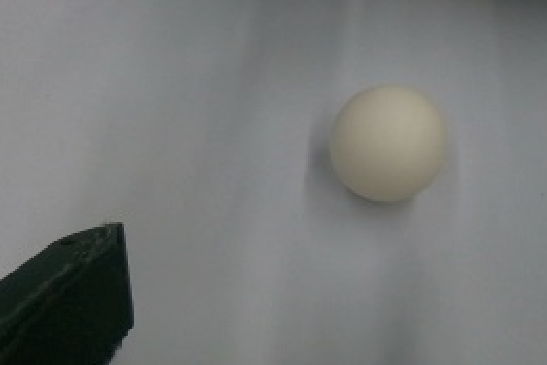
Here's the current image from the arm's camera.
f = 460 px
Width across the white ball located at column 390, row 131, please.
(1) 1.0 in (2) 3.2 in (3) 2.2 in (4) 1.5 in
(4) 1.5 in
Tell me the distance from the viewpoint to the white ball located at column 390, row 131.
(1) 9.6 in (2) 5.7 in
(2) 5.7 in
